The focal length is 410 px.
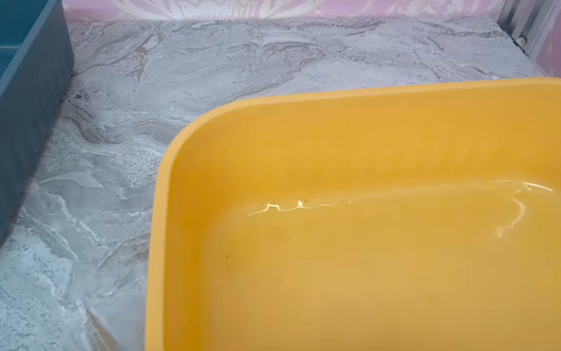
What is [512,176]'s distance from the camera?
25.7 cm

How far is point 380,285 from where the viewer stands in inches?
8.38

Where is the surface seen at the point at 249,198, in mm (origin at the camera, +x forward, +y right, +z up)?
(229, -18, -12)

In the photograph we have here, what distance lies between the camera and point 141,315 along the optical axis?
7.66 inches

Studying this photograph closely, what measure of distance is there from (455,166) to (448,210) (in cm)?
2.5

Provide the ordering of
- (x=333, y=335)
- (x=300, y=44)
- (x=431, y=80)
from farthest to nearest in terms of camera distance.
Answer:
(x=300, y=44), (x=431, y=80), (x=333, y=335)

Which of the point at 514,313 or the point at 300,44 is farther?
the point at 300,44

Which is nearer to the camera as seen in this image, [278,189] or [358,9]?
[278,189]

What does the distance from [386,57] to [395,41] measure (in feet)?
0.092

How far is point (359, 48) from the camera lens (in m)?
0.371

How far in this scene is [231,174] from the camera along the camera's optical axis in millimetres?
214

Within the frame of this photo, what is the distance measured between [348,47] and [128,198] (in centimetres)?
23.3

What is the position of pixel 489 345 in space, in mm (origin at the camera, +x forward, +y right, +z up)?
(196, 97, -74)

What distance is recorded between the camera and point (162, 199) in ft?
0.516

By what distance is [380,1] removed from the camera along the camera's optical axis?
0.440 meters

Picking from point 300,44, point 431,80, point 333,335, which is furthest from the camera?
point 300,44

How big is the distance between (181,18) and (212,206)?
282 millimetres

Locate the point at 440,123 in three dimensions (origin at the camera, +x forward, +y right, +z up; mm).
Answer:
(228, 87, 27)

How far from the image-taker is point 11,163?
21.7 centimetres

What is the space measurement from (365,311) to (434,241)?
0.060 meters

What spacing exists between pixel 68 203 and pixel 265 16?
28.8 centimetres

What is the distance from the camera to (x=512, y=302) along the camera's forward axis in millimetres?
211

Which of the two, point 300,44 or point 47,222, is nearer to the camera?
point 47,222
